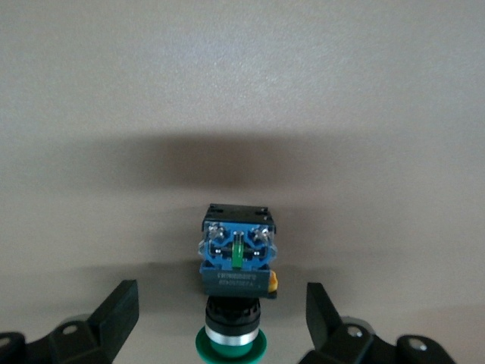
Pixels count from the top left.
Operator: How far is the spot at pixel (408, 65) located from the green-capped button near (236, 262)? Measure in cm.
Robot: 12.9
Operator: Has the green-capped button near (236, 262) got more than 20 cm of space between it and the camera? Answer yes or no.
Robot: no
Operator: does the spot at pixel (195, 132) sit further than 31 cm away from the lens
Answer yes or no.
Robot: no
Operator: What depth does the camera see the spot at pixel (164, 323) at? Measure in cm.
Robot: 17.7
Operator: Is the spot at pixel (79, 33) more distant from the camera than 7.6 cm? Answer yes or no.
Robot: yes
